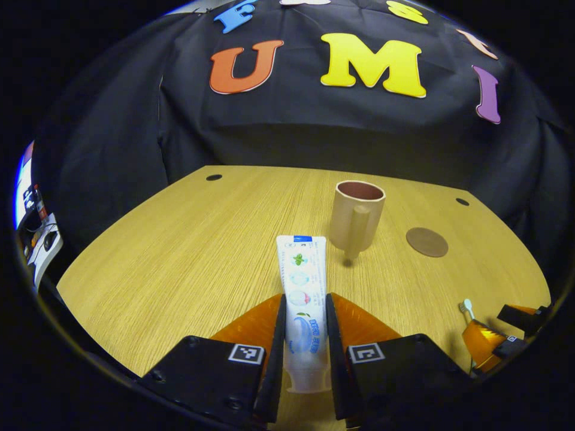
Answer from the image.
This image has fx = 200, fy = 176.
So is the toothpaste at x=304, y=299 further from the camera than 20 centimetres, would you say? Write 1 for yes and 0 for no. 0
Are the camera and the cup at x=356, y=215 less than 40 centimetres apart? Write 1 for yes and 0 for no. 1
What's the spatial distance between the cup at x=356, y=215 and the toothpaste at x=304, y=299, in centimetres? It's about 11.8 centimetres.
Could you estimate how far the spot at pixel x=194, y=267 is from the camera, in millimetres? Roughly 234 millimetres from the viewpoint.
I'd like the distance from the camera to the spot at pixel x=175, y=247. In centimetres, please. About 26.9 centimetres.
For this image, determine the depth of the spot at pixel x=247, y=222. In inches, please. Around 13.0 inches.
